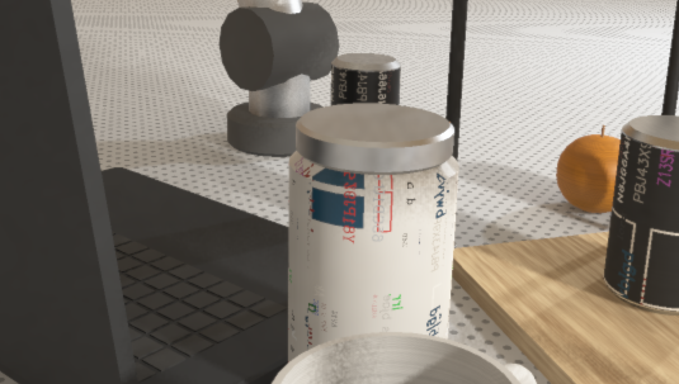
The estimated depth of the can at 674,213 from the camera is 47.8 centimetres.
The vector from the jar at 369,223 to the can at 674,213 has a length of 21.3 centimetres.
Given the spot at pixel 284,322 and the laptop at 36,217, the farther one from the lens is the spot at pixel 284,322.
